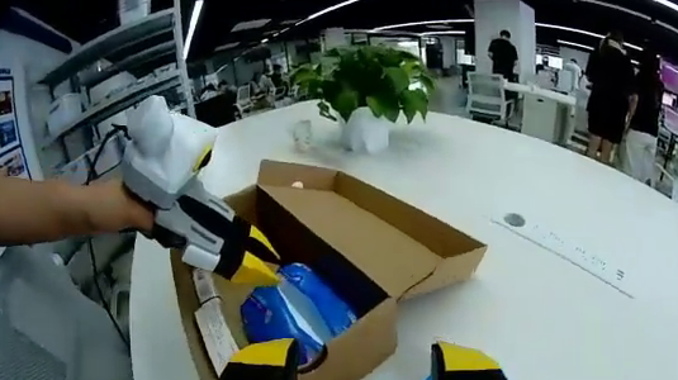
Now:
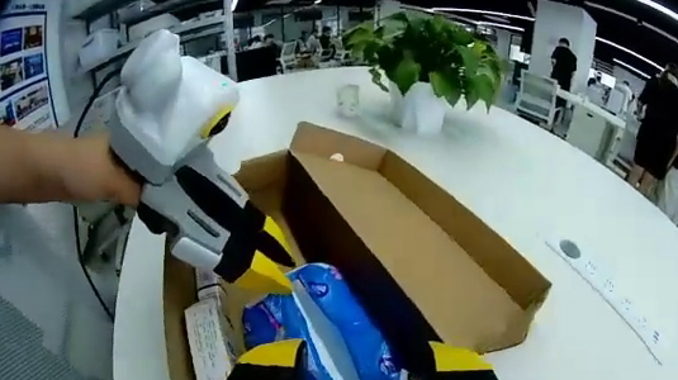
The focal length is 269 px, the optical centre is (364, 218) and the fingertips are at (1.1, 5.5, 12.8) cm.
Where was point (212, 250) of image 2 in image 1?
[212, 253]
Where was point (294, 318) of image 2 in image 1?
[278, 302]
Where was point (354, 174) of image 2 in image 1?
[313, 195]
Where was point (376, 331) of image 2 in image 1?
[342, 303]
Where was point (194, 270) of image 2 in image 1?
[194, 285]
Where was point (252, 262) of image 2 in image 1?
[244, 260]
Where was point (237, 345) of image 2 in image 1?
[239, 339]
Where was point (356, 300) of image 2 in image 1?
[325, 284]
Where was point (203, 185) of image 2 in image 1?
[199, 207]
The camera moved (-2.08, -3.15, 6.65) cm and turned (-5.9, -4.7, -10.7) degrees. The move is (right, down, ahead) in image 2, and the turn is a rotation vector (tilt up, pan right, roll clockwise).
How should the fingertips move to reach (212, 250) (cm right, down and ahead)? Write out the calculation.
Match in image 1: (212, 253)
Lens distortion: significant, but it mostly cancels in the depth
Without the rotation = (212, 253) rotated by (5.9, 4.7, 10.7) degrees = (239, 199)
Shift in y = 199 - 250 = -51 px
Pixels from centre = 199 - 218 = -19 px
Depth = (focal length × move down - pixels from centre × move ahead) / shift = (269 × (-3.15) - (-19) × 6.65) / (-51) = (-847.35 - (-126.35)) / (-51) = -721 / (-51) = 14.1 cm
Right of the camera ≈ -9.0 cm
Down from the camera ≈ 1.9 cm
From the fingertips = (right, down, depth) - fingertips = (-9.0, 1.9, 14.1) - (1.1, 5.5, 12.8) = (-10.1, -3.6, 1.3) cm
Between the fingers? no
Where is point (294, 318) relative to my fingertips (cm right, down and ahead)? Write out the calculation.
Match in image 1: (278, 302)
Lens distortion: small
Without the rotation = (278, 302) rotated by (5.9, 4.7, 10.7) degrees = (293, 257)
Shift in y = 257 - 318 = -61 px
Pixels from centre = 257 - 218 = 39 px
Depth = (focal length × move down - pixels from centre × move ahead) / shift = (269 × (-3.15) - 39 × 6.65) / (-61) = (-847.35 - 259.35) / (-61) = -1106.7 / (-61) = 18.1 cm
Right of the camera ≈ -5.1 cm
Down from the camera ≈ 7.3 cm
From the fingertips = (right, down, depth) - fingertips = (-5.1, 7.3, 18.1) - (1.1, 5.5, 12.8) = (-6.2, 1.8, 5.3) cm
Between the fingers? no
